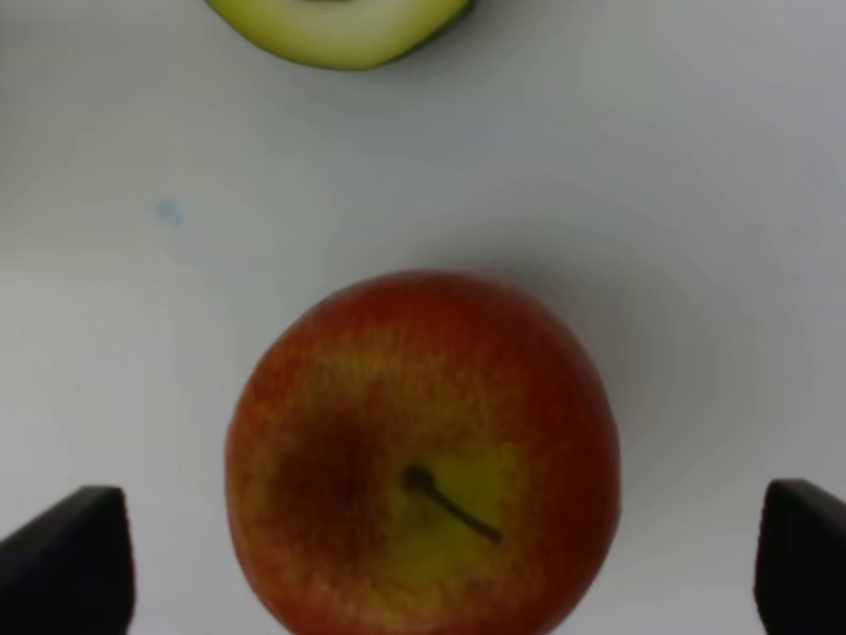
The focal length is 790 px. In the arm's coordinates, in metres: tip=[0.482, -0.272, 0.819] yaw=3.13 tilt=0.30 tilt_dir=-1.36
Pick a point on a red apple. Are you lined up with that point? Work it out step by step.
Red apple: pixel (421, 457)
Where the gripper would land: (455, 486)
Gap right in the image ≈ -0.006 m
Gap up in the image ≈ 0.005 m
Image right, in the arm's axes = (cos(yaw), sin(yaw)) = (cos(3.13), sin(3.13)) = (-1.000, 0.012)
Image up, in the arm's axes = (-sin(yaw), cos(yaw)) = (-0.012, -1.000)
Move = gap right · image right + gap up · image up = -0.006 · (-1.000, 0.012) + 0.005 · (-0.012, -1.000) = (0.006, -0.005) m
Goal = tip + move = (0.482, -0.272) + (0.006, -0.005) = (0.488, -0.277) m
Length of the move = √(0.006² + (-0.005)²) = 0.008 m
Lined up (within 0.02 m)? 0.008 < 0.02, so yes
